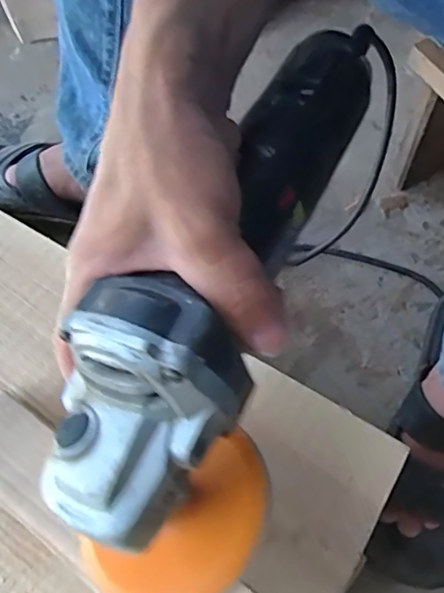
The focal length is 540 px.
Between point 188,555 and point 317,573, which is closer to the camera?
point 188,555

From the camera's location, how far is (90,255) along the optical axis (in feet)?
0.753

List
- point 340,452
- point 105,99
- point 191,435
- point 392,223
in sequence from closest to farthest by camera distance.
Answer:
point 191,435 < point 340,452 < point 105,99 < point 392,223

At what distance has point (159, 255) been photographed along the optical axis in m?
0.220

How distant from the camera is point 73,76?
496 mm

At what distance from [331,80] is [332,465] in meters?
0.225

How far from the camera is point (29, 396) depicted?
0.374 metres

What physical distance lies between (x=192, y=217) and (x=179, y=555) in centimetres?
15.7

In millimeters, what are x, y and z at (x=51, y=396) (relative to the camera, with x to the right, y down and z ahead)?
(-115, 67, 374)

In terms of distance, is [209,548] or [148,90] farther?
[209,548]

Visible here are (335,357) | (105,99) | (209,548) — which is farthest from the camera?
(335,357)

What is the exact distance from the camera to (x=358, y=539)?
31.9cm

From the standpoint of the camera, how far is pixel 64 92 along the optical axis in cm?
51.3

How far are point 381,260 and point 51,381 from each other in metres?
0.361

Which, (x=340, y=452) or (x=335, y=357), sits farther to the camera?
(x=335, y=357)

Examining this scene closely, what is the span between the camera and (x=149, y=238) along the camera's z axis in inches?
8.62

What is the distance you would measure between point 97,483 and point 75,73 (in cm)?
40.2

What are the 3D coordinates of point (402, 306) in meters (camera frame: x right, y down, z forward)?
(0.187, 0.010, 0.554)

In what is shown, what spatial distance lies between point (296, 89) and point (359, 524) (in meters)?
0.249

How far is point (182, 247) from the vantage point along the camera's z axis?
8.18 inches

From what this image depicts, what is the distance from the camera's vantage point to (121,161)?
0.215 m

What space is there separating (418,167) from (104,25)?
1.170 ft

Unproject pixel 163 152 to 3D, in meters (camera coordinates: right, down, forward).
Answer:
(-0.022, -0.054, 0.204)
